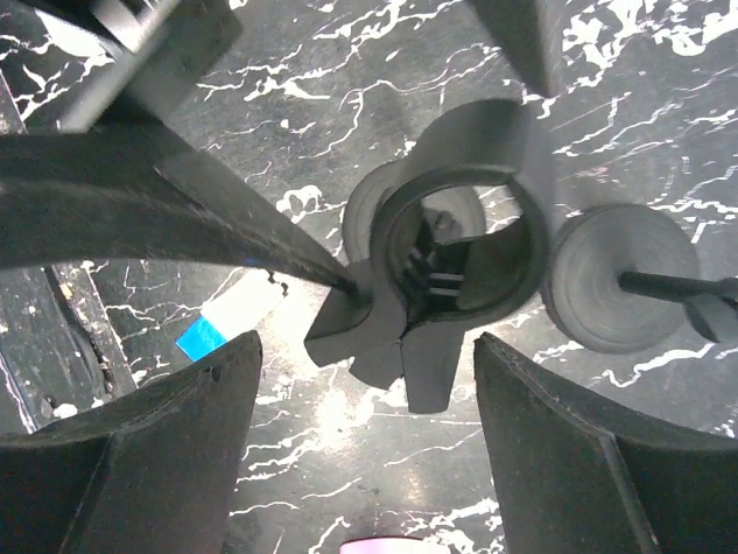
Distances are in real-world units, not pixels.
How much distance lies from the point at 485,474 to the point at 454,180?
0.339 meters

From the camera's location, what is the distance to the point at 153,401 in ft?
0.285

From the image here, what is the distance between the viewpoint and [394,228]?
0.371 feet

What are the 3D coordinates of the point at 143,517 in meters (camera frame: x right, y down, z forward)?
(-0.036, 0.039, 0.073)

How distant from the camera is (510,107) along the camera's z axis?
118 millimetres

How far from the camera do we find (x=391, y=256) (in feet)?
0.392

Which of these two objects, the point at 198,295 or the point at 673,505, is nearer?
the point at 673,505

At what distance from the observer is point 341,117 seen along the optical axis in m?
0.350

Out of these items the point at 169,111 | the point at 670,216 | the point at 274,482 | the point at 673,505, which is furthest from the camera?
the point at 274,482

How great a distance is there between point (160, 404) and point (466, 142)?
8.5 cm

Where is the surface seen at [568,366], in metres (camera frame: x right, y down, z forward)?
(0.159, 0.071, 0.361)

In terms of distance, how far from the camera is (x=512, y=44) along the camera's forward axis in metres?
0.141

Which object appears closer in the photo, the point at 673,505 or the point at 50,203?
the point at 673,505

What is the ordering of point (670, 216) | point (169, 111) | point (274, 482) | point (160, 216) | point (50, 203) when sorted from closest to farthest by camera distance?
1. point (50, 203)
2. point (160, 216)
3. point (169, 111)
4. point (670, 216)
5. point (274, 482)

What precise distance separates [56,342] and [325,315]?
33.5cm

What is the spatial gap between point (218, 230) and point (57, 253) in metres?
0.035

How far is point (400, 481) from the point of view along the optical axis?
37.8 cm

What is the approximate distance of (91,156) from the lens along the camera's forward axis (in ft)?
0.272

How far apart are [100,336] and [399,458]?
26.9 centimetres

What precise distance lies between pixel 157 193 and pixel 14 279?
38.0 cm

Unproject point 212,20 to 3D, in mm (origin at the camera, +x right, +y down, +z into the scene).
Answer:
(-40, -66, 117)

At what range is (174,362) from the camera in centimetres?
37.7

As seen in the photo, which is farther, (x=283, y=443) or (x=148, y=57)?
(x=283, y=443)
